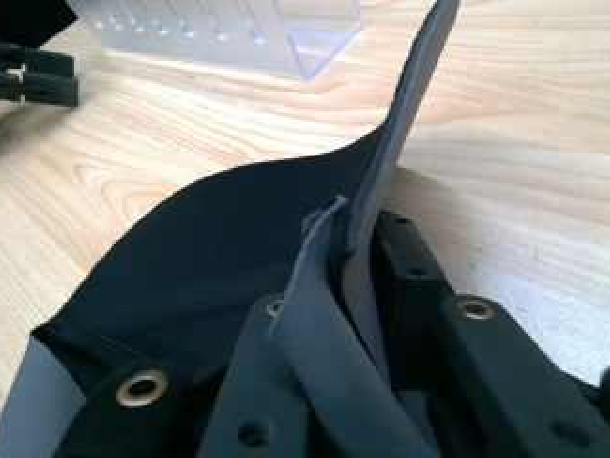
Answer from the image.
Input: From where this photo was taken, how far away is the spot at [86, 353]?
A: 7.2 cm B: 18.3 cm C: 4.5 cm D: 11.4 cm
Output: B
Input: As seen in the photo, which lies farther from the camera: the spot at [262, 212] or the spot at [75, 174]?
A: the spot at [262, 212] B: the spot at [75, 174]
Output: B
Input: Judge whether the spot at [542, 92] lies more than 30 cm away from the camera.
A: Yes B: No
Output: B
